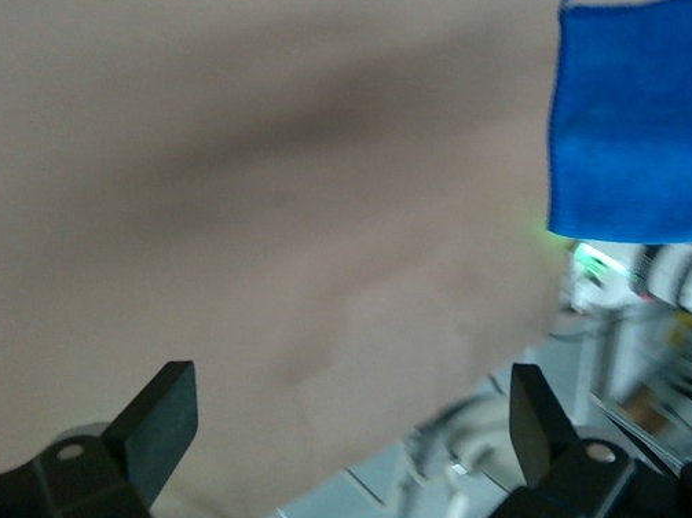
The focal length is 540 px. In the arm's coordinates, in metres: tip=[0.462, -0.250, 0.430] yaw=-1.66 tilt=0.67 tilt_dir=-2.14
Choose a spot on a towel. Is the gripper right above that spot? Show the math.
Towel: at (685, 121)
Where the gripper would land: (107, 124)
Gap right in the picture ~ 0.275 m
Gap up in the picture ~ 0.035 m
Picture right, in the arm's axes = (cos(yaw), sin(yaw)) = (cos(-1.66), sin(-1.66)) = (-0.089, -0.996)
Picture up, in the arm's axes = (-sin(yaw), cos(yaw)) = (0.996, -0.089)
Move = gap right * picture right + gap up * picture up = 0.275 * (-0.089, -0.996) + 0.035 * (0.996, -0.089) = (0.010, -0.277) m
Target = tip + move = (0.462, -0.250) + (0.010, -0.277) = (0.472, -0.527) m
Distance to move = sqrt(0.010**2 + (-0.277)**2) = 0.277 m
Lined up (within 0.02 m)? 0.277 >= 0.02, so no
